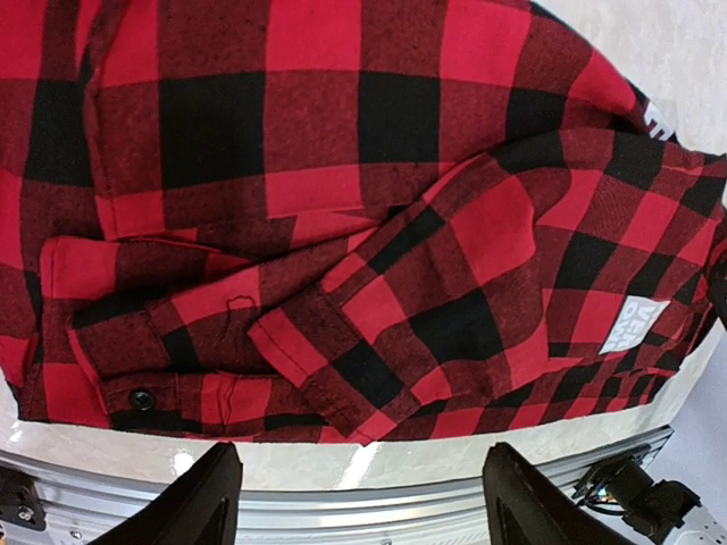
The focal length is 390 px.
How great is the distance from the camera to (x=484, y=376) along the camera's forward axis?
18.8 centimetres

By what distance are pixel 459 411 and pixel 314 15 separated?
23.9cm

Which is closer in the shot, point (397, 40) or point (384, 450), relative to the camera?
point (397, 40)

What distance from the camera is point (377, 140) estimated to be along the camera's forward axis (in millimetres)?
154

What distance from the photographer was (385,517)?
0.28 meters

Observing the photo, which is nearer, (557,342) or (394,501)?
(557,342)

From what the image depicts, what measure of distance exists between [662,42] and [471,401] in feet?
0.97

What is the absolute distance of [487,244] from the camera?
0.535 ft

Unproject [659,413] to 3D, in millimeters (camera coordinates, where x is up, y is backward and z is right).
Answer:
(-225, -439, 456)

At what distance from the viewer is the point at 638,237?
0.20 metres

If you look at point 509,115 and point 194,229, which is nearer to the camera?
point 194,229

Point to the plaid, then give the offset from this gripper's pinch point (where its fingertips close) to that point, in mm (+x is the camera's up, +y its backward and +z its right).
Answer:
(341, 227), offset (70, -74, -9)

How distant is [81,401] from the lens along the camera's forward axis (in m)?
0.15

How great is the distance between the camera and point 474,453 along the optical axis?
28.4 cm

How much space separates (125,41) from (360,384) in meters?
0.17

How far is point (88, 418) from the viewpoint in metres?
0.16

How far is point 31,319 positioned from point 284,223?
0.13m

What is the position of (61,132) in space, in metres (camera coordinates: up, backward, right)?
(0.050, -0.109, -0.112)
